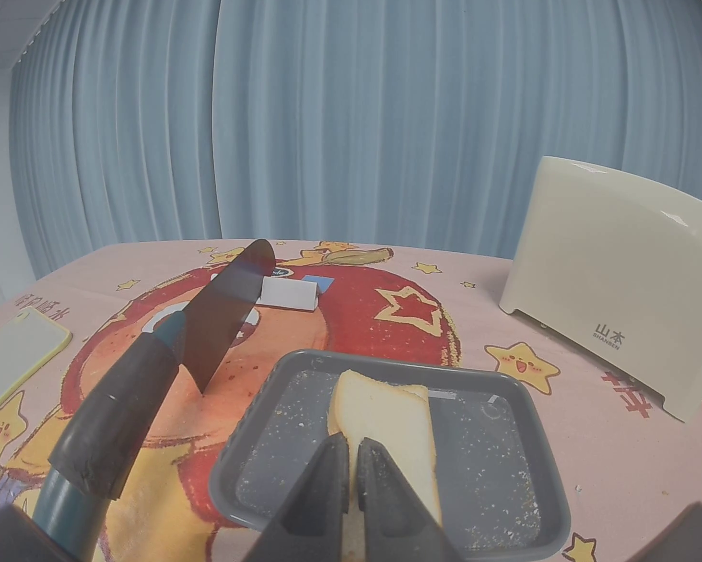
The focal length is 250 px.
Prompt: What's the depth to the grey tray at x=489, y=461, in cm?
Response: 9.4

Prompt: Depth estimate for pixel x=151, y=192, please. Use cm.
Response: 101.5

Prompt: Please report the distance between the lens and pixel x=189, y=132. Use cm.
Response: 85.2

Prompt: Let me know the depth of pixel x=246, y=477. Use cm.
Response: 8.7

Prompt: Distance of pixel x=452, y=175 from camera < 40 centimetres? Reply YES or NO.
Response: NO

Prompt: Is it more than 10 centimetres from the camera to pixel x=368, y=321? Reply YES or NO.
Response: YES

